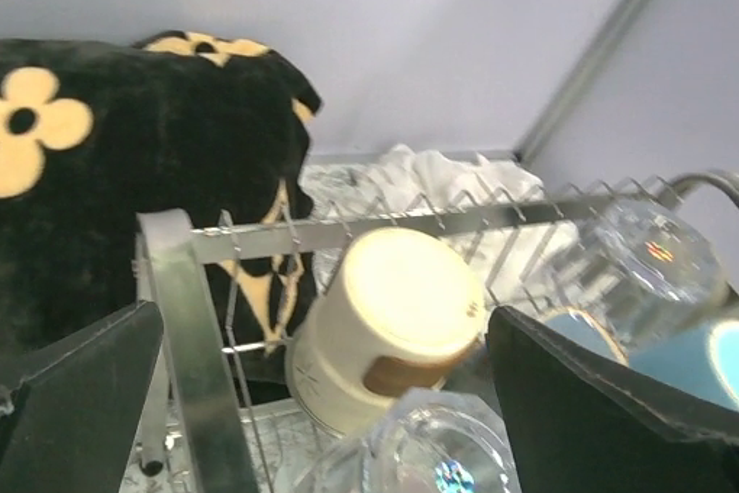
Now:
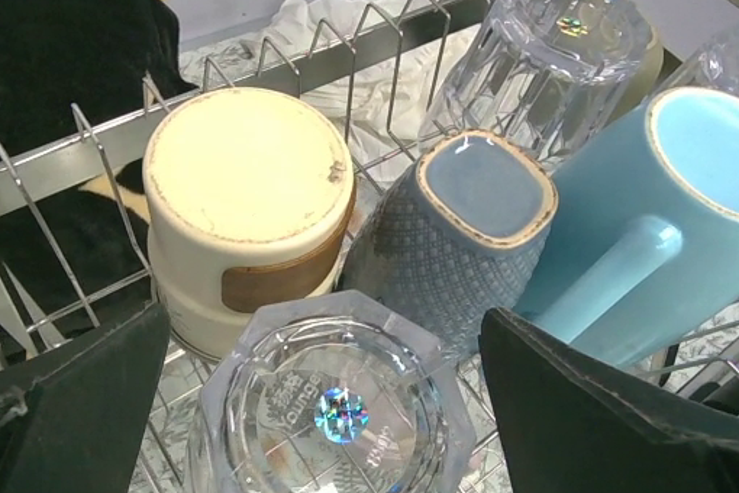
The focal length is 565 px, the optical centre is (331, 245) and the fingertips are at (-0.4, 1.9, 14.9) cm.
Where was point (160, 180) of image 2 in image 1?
[352, 279]
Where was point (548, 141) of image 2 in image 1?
[620, 333]
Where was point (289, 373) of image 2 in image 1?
[424, 440]
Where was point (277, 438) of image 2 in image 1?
[409, 483]
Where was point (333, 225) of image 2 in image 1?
[462, 347]
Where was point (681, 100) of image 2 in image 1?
out of view
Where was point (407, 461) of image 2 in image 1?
out of view
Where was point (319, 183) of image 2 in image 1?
[458, 314]
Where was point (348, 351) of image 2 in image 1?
[466, 437]
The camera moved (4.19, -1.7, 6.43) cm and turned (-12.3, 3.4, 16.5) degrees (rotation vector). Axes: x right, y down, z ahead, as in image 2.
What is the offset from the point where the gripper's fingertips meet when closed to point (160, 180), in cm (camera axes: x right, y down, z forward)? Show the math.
Same point in image 1: (352, 279)
Lens distortion: small
With the camera's turn undone = (352, 279) rotated by (12.3, -3.4, -16.5) degrees = (310, 156)
Disparity in x = 310 − 160 = 150 px
Pixels from centre = 310 − 331 = -21 px
Depth = (focal length × move right − pixels from centre × move ahead) / disparity = (565 × 4.19 − (-21) × 6.43) / 150 = (2367.35 − (-135.03)) / 150 = 2502.38 / 150 = 16.7 cm
Right of the camera = (x − centre x) × depth / focal length = (160 − 331) × 16.7 / 565 = -5.1 cm
Down from the camera = (y − centre y) × depth / focal length = (180 − 245) × 16.7 / 565 = -1.9 cm
Offset = (right, down, depth) − fingertips = (-5.1, -1.9, 16.7) − (-0.4, 1.9, 14.9) = (-4.7, -3.8, 1.8) cm
If I closed now, would that point be between the fingertips? no
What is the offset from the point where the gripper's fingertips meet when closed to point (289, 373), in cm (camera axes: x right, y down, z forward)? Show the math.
Same point in image 1: (424, 440)
Lens distortion: small
With the camera's turn undone = (424, 440) rotated by (12.3, -3.4, -16.5) degrees = (419, 285)
Disparity in x = 419 − 289 = 130 px
Pixels from centre = 419 − 331 = 88 px
Depth = (focal length × move right − pixels from centre × move ahead) / disparity = (565 × 4.19 − 88 × 6.43) / 130 = (2367.35 − 565.84) / 130 = 1801.51 / 130 = 13.9 cm
Right of the camera = (x − centre x) × depth / focal length = (289 − 331) × 13.9 / 565 = -1.0 cm
Down from the camera = (y − centre y) × depth / focal length = (373 − 245) × 13.9 / 565 = 3.1 cm
Offset = (right, down, depth) − fingertips = (-1.0, 3.1, 13.9) − (-0.4, 1.9, 14.9) = (-0.6, 1.2, -1.0) cm
If I closed now, would that point be between the fingertips? yes
